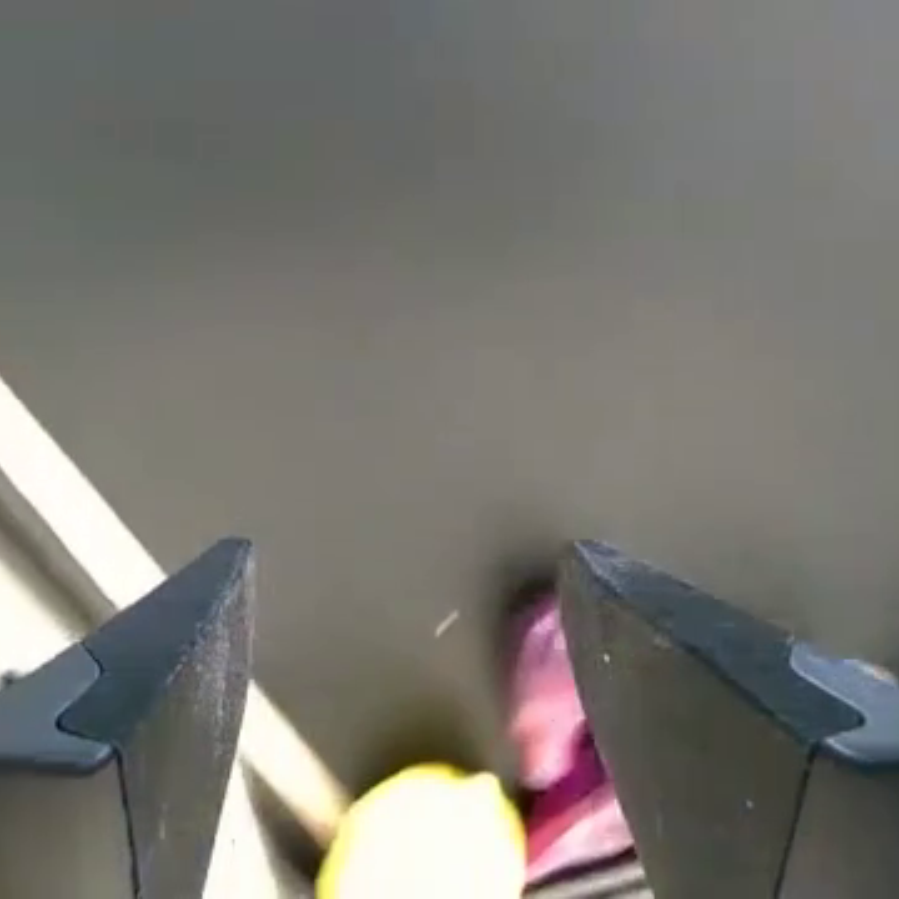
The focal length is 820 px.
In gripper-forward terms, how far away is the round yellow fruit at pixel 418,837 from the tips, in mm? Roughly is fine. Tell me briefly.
Something like 78 millimetres.

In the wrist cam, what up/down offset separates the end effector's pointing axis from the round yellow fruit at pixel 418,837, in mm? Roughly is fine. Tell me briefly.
Approximately 124 millimetres down.

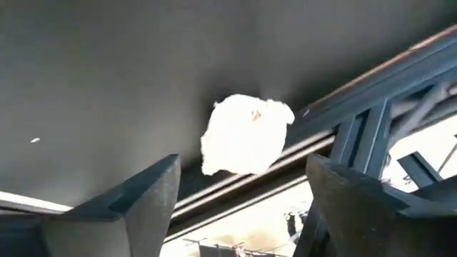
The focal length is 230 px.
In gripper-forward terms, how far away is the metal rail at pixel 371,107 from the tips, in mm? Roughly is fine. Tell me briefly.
Something like 42 millimetres.

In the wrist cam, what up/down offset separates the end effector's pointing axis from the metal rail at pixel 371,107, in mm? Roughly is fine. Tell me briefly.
Approximately 18 millimetres up.

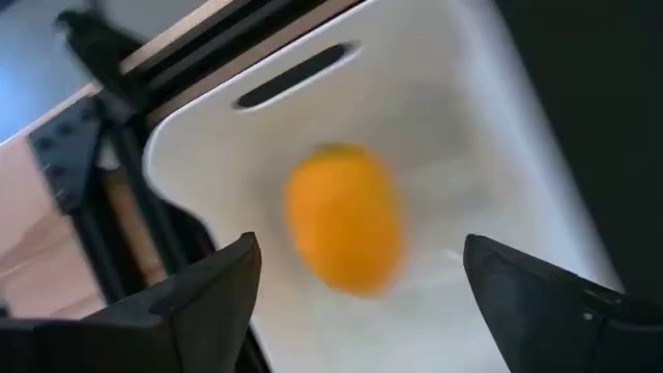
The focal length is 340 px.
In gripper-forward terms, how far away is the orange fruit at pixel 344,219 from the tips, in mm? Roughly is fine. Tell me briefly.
Something like 51 millimetres.

